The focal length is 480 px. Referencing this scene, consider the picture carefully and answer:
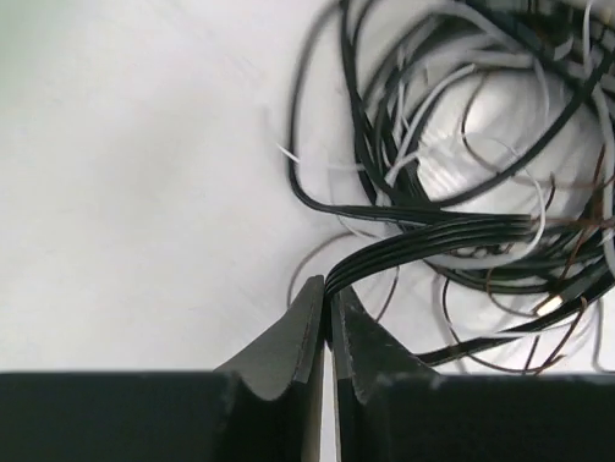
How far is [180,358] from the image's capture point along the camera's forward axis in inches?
12.12

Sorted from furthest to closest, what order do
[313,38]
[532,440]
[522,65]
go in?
[313,38] > [522,65] > [532,440]

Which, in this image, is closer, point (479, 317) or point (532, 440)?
point (532, 440)

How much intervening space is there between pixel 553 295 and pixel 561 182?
0.064m

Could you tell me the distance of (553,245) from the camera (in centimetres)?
25.7

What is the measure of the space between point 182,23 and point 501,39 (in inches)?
7.48

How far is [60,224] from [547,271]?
299 mm

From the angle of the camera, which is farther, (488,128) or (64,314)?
(64,314)

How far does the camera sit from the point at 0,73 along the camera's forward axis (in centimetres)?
32.0

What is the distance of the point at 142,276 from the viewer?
0.309 m

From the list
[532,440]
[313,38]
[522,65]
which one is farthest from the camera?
[313,38]

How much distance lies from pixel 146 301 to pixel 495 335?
0.215 metres

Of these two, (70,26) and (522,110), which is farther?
(70,26)

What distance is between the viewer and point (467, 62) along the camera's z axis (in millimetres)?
269

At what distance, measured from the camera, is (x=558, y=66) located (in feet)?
0.834

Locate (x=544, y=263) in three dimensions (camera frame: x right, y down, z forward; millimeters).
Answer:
(129, 18, 253)

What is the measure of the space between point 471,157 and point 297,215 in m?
0.107

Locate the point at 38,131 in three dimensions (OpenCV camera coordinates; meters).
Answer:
(-0.173, -0.064, 0.317)

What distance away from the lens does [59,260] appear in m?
0.319

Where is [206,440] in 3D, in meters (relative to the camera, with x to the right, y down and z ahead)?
(-0.007, 0.014, 0.032)

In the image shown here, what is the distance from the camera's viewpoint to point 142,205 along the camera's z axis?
12.08 inches

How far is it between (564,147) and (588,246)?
0.190 ft

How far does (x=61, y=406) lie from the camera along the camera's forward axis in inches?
1.33
